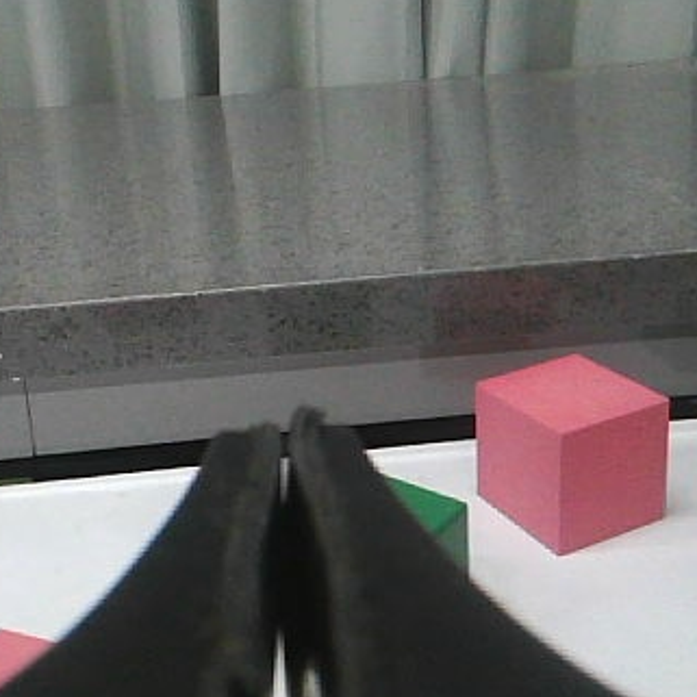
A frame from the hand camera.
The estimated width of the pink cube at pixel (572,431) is 8cm.
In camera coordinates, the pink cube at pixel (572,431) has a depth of 45cm.
